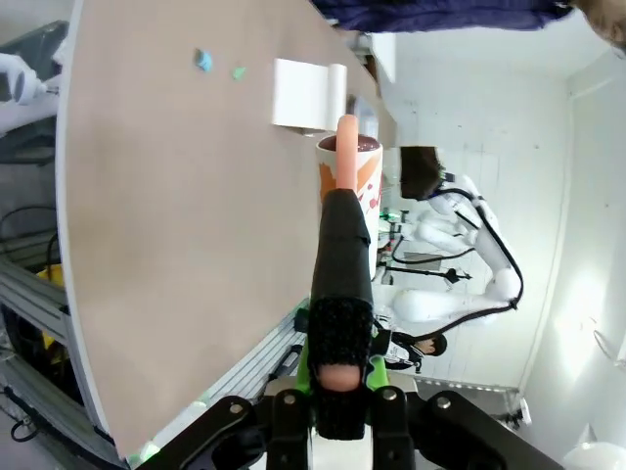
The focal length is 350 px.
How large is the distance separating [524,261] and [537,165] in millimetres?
1108

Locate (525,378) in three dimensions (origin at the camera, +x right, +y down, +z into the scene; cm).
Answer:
(267.5, 174.0, 368.2)

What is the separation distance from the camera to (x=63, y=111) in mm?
197

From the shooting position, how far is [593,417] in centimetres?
184.4

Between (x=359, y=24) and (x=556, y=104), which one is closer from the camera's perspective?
(x=359, y=24)

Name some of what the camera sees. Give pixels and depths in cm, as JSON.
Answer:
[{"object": "stick", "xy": [342, 255], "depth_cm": 11.1}]

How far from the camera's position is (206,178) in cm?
37.6

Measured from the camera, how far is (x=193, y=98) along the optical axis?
332 millimetres

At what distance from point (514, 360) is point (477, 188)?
220.1 cm

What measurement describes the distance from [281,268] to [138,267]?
326mm

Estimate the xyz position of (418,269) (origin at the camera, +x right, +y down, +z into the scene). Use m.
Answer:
(0.868, 0.244, 2.855)

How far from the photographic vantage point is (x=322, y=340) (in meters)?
0.10

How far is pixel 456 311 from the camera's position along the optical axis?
1088 mm

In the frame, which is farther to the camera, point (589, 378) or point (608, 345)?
point (589, 378)

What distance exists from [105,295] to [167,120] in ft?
0.55

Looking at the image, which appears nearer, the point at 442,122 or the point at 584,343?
the point at 584,343

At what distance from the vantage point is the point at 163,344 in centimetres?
33.2

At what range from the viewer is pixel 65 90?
0.635 feet
